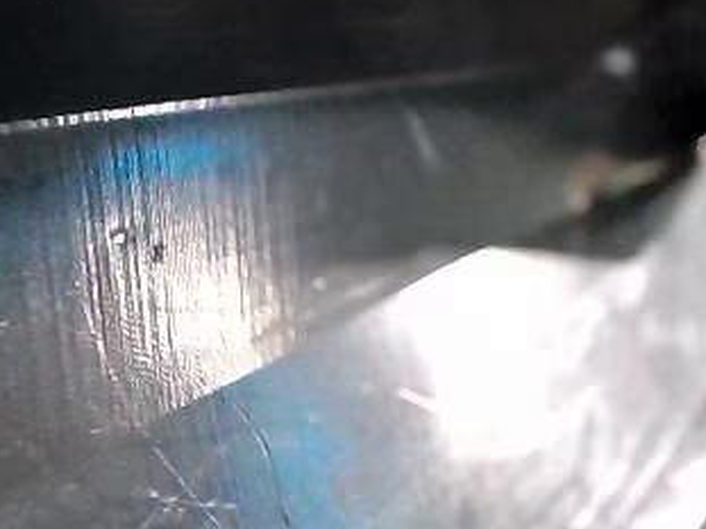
**What depth does the camera see point (384, 3) at?**
3.1 inches

**For this photo, is point (191, 132) or point (473, 189) closer to the camera?**
point (191, 132)

**How far does point (314, 130) lie from the point of view of this shot?**
3.6 inches

**Please tell me the depth of point (275, 160) as seen from the camera.**
3.5 inches

